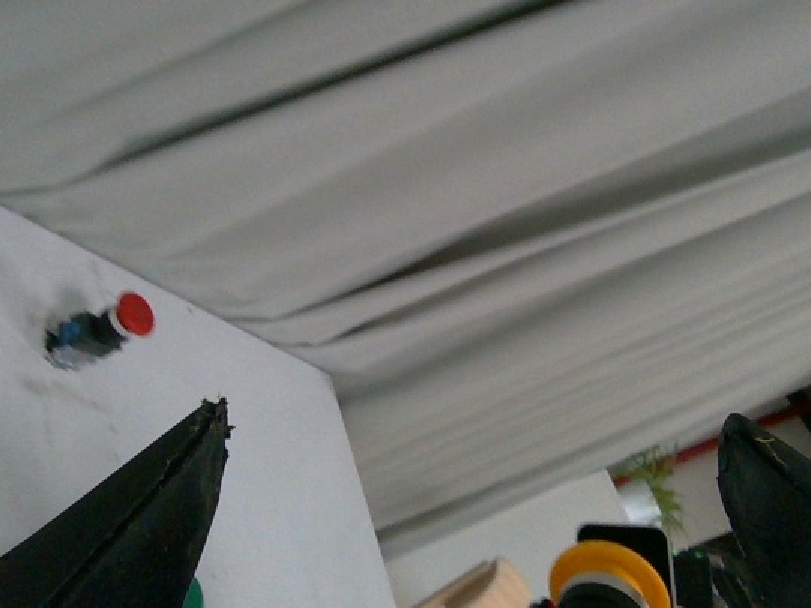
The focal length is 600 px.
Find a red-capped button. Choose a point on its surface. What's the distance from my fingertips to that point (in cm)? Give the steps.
Where the fingertips would meet: at (464, 408), depth ≈ 10.2 cm
Red-capped button: at (135, 314), depth ≈ 46.8 cm
Forward = object depth - fingertip depth = 46.8 - 10.2 = 36.6 cm
Right of the fingertips ≈ -22.6 cm
Down from the fingertips ≈ 0.4 cm
Total distance = sqrt(forward^2 + right^2 + down^2) = sqrt(36.6^2 + (-22.6)^2 + 0.4^2) = 43.0 cm
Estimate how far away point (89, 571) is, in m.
0.06
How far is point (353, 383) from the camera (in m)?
1.05
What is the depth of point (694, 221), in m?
0.80
